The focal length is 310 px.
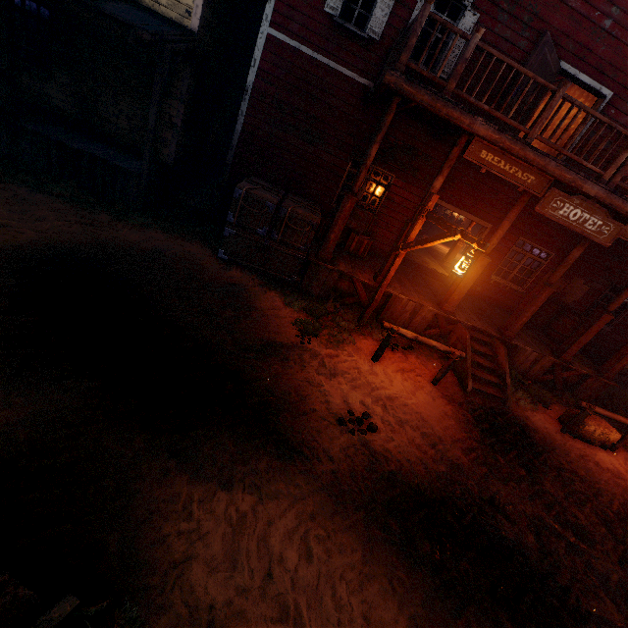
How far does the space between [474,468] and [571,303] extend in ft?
30.9

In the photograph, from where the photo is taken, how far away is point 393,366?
22.7ft

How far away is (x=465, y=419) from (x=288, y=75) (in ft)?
30.7

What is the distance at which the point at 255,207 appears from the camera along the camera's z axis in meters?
7.35

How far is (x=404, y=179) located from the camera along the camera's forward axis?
369 inches

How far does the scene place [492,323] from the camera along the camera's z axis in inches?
367

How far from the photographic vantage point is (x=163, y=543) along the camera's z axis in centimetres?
276

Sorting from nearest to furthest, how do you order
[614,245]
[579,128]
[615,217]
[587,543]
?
[587,543]
[579,128]
[615,217]
[614,245]

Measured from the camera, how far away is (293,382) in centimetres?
519

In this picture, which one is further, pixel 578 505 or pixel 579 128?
pixel 579 128

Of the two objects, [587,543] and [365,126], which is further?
[365,126]

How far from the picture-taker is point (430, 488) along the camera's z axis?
4.51 meters

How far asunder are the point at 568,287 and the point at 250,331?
11.4 m

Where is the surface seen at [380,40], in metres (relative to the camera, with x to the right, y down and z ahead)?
(1.65, -6.83, 7.84)

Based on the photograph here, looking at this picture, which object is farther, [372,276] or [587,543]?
[372,276]

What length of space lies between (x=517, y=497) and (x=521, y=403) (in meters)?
3.37

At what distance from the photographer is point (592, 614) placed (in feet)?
12.8

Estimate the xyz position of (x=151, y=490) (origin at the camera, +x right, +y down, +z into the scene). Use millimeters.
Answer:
(-1591, 1726, 3076)

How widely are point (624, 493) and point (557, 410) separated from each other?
2.31 m

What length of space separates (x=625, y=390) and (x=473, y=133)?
1318 cm

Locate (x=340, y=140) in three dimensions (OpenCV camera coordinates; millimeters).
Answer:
(740, -4930, 8938)

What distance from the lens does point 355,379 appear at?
19.6ft

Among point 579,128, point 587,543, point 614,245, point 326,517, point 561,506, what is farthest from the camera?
point 614,245
